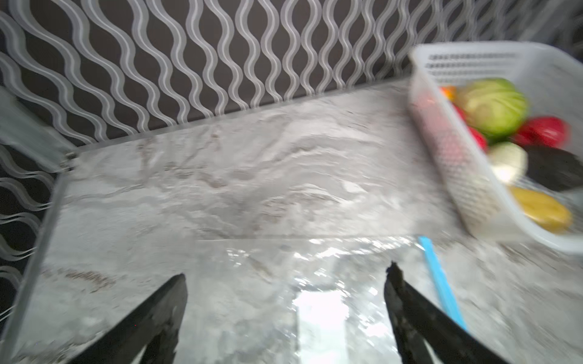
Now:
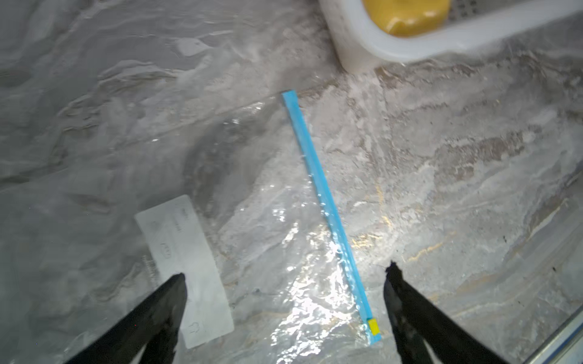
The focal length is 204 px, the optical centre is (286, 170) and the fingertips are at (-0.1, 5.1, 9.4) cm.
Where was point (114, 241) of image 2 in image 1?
[268, 310]
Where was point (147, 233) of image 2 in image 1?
[296, 314]
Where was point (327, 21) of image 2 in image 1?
[454, 198]
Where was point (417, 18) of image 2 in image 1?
[545, 219]
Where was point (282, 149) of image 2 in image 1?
[419, 283]
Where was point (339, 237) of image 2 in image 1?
out of view
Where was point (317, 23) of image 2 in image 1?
[444, 197]
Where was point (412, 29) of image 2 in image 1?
[547, 226]
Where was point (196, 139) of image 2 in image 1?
[347, 249]
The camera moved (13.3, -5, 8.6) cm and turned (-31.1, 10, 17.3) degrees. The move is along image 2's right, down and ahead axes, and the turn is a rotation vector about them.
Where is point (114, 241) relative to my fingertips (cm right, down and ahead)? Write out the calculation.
Same point in image 1: (268, 310)
Lens distortion: small
Without the rotation = (268, 310) rotated by (31.1, -10, -17.3) degrees = (258, 188)
Disparity in x = 258 - 114 = 144 px
Pixels from centre = 258 - 286 = -28 px
Depth = (focal length * move right - pixels from centre * move ahead) / disparity = (204 * 13.3 - (-28) * 8.6) / 144 = (2713.2 - (-240.8)) / 144 = 2954 / 144 = 20.5 cm
Right of the camera ≈ -17.3 cm
Down from the camera ≈ 6.8 cm
Offset = (right, down, depth) - fingertips = (-17.3, 6.8, 20.5) - (-0.1, 5.1, 9.4) = (-17.2, 1.7, 11.1) cm
Is that point where the fingertips would close? no
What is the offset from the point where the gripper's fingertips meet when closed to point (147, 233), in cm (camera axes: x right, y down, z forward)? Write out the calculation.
Same point in image 1: (296, 314)
Lens distortion: small
Without the rotation = (296, 314) rotated by (31.1, -10, -17.3) degrees = (281, 183)
Disparity in x = 281 - 147 = 134 px
Pixels from centre = 281 - 286 = -5 px
Depth = (focal length * move right - pixels from centre * move ahead) / disparity = (204 * 13.3 - (-5) * 8.6) / 134 = (2713.2 - (-43)) / 134 = 2756.2 / 134 = 20.6 cm
Right of the camera ≈ -14.1 cm
Down from the camera ≈ 6.0 cm
Offset = (right, down, depth) - fingertips = (-14.1, 6.0, 20.6) - (-0.1, 5.1, 9.4) = (-14.0, 0.9, 11.2) cm
Is that point where the fingertips would close? no
